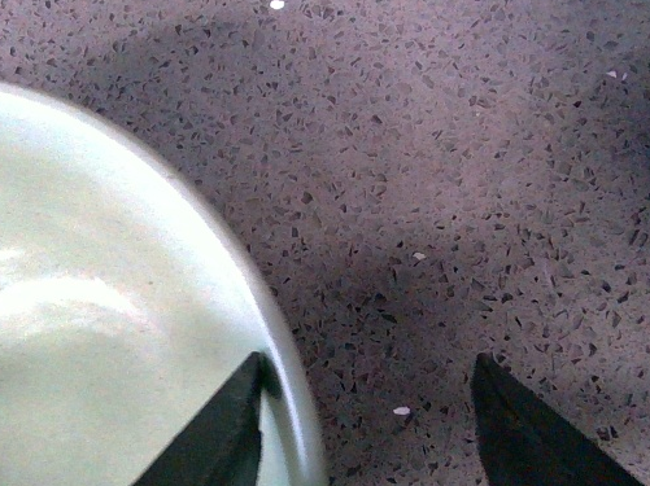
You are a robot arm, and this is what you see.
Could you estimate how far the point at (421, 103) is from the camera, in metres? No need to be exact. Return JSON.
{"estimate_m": 0.12}

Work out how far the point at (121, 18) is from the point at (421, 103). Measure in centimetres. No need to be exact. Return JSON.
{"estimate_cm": 8}

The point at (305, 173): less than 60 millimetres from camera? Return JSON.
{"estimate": false}

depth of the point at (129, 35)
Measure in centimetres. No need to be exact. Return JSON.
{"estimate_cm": 13}

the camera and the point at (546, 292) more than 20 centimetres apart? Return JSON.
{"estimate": false}

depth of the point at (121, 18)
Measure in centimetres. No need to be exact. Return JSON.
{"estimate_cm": 13}

